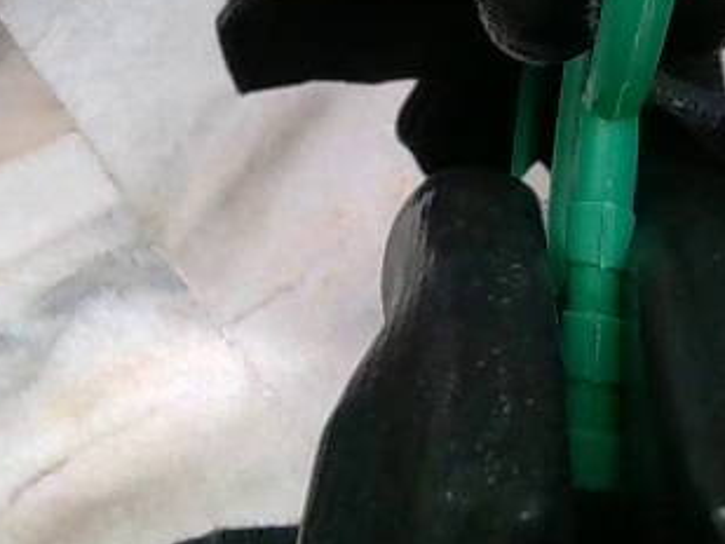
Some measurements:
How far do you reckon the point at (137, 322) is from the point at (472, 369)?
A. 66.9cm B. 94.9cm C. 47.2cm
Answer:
B
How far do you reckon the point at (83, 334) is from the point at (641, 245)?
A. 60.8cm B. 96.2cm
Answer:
B
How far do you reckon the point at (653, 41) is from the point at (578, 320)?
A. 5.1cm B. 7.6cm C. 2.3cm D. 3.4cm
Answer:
C
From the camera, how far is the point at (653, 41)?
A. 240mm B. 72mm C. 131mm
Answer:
B
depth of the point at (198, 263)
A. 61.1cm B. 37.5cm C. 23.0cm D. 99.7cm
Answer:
D
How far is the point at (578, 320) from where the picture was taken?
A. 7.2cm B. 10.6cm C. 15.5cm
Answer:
A
